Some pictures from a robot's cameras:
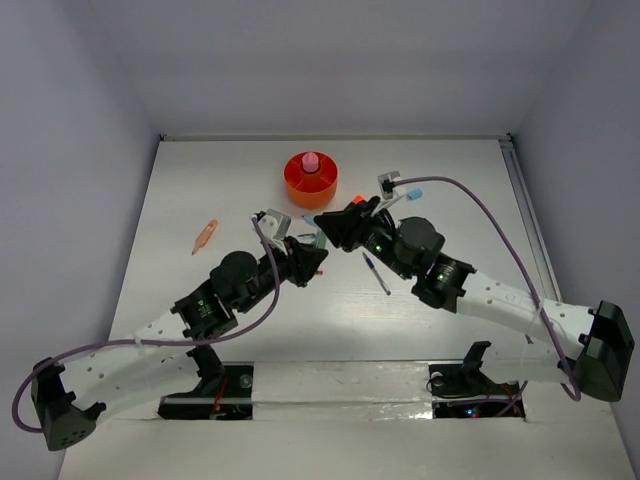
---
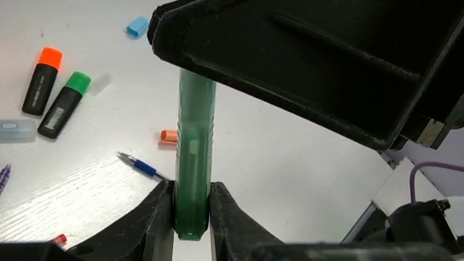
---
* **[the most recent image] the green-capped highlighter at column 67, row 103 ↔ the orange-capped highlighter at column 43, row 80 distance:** 44 mm
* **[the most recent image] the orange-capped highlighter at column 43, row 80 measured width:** 26 mm
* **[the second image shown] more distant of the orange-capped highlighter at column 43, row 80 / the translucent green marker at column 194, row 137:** The orange-capped highlighter
